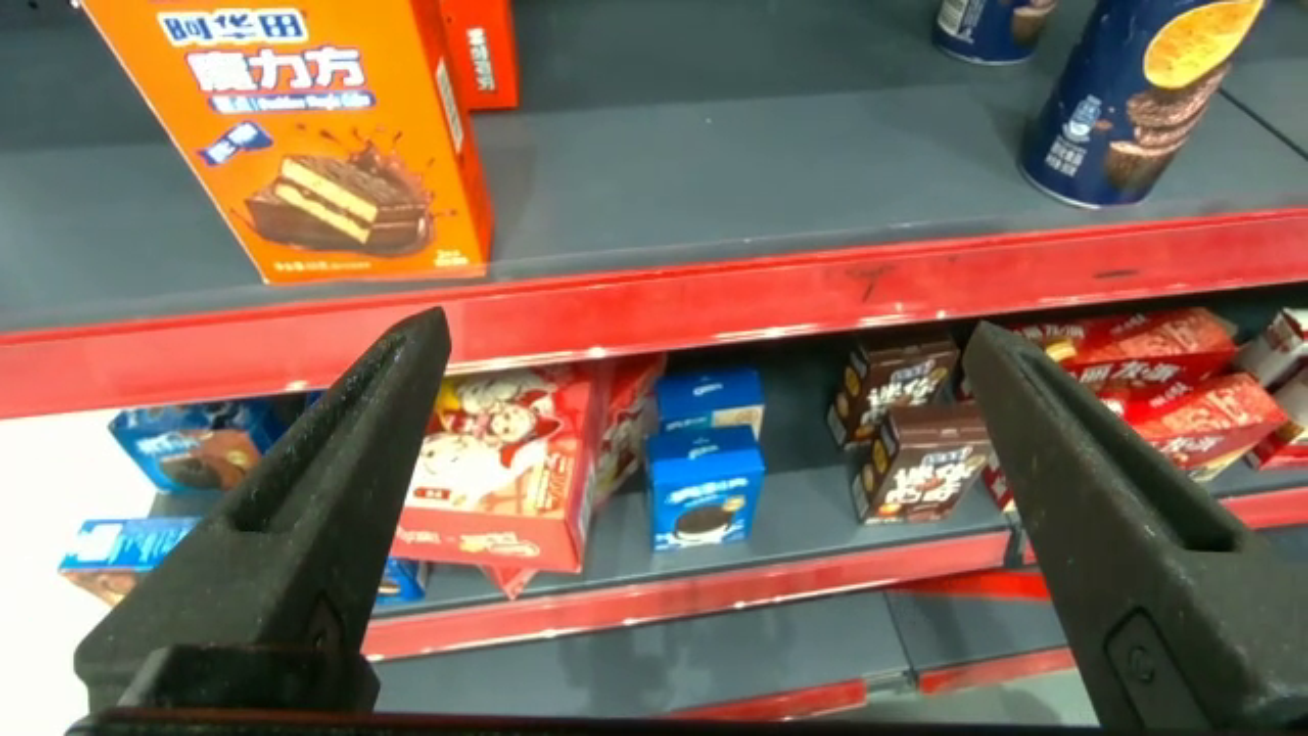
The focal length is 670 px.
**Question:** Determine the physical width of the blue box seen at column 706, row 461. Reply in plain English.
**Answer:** 9.7 centimeters wide.

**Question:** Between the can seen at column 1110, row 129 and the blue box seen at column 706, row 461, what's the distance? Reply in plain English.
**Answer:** approx 36.4 centimeters

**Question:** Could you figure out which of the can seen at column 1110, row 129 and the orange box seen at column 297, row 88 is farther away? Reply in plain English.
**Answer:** That would be the can.

